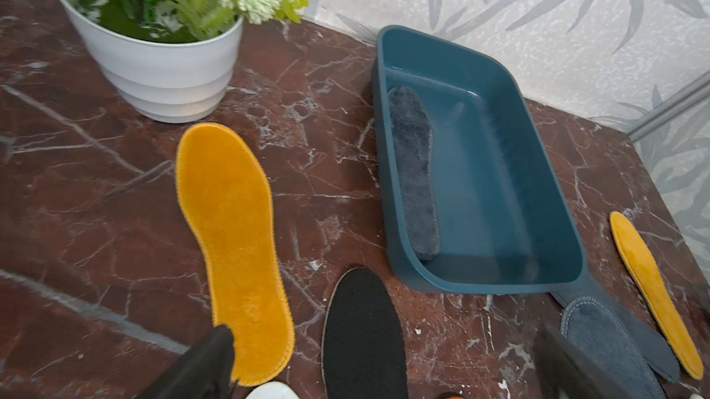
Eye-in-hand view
The teal storage box at (512, 243), when compared with the black insole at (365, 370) in the photo, sits on the right.
the depth move for the flower pot at (171, 80) to reach the teal storage box at (512, 243), relative to the camera, is farther
Carrying the black insole to the flower pot at (171, 80) means a horizontal move to the left in the frame.
